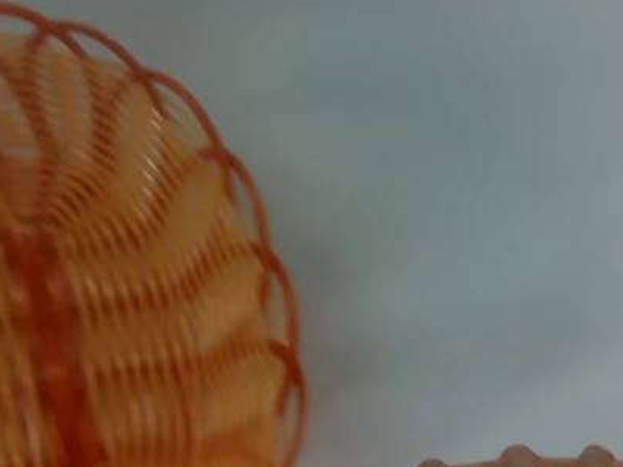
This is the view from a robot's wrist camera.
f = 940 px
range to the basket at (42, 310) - 0.27 metres
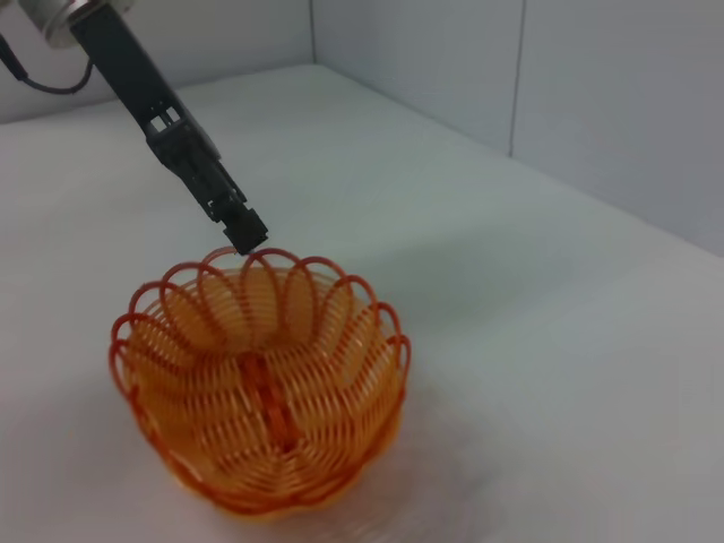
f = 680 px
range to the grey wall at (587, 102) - 0.52 metres
